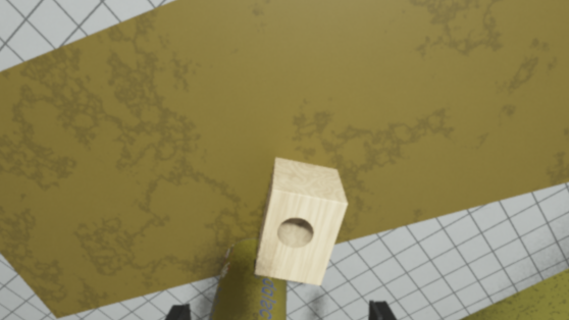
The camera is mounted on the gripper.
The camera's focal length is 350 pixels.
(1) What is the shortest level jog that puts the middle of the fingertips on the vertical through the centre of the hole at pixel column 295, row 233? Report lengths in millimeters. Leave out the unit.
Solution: 9
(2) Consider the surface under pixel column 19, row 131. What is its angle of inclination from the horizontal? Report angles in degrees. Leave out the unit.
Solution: 0
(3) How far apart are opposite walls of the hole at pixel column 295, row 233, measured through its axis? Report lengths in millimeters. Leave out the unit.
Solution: 23
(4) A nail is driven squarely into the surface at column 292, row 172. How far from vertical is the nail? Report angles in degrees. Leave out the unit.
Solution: 90
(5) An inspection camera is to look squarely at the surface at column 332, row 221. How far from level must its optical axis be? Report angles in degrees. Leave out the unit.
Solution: 90
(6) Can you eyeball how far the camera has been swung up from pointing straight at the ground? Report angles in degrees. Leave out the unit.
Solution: 21
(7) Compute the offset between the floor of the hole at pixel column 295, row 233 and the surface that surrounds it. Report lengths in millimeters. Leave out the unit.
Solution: 30
